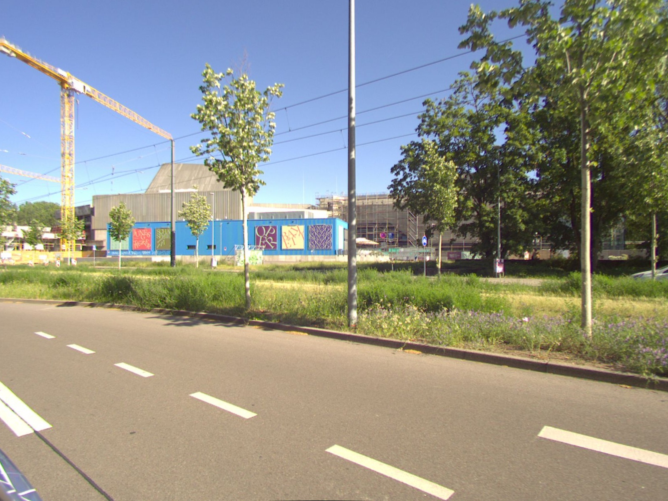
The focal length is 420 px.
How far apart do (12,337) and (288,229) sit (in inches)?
2770

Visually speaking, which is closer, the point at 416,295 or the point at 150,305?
the point at 416,295

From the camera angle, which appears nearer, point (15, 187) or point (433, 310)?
point (433, 310)

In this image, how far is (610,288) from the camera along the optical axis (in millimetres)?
12508

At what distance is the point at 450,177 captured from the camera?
58.7ft

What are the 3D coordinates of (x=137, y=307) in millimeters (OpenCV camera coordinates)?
(-5348, 1519, 11231)

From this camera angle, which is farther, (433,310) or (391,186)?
(391,186)

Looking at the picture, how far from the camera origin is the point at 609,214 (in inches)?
1234

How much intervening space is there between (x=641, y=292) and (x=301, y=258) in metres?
67.1

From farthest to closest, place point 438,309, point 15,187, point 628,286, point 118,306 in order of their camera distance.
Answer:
1. point 15,187
2. point 628,286
3. point 118,306
4. point 438,309

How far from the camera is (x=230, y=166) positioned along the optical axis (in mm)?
9233

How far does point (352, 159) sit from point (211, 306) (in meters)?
5.54

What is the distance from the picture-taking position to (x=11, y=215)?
68.1ft

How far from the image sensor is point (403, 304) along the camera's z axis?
833 centimetres

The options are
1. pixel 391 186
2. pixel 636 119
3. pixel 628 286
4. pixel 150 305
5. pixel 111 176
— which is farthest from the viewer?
pixel 391 186

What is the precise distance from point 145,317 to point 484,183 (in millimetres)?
27503

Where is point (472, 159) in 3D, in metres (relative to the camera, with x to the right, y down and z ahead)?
(9.37, -6.00, 28.39)

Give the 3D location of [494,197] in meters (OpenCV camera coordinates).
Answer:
(10.81, -3.47, 28.40)

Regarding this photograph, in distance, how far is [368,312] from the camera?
8733 millimetres

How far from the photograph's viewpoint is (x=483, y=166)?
3001 cm

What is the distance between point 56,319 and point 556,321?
1118cm

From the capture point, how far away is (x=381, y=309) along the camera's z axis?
282 inches

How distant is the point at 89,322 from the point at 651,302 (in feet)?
45.3
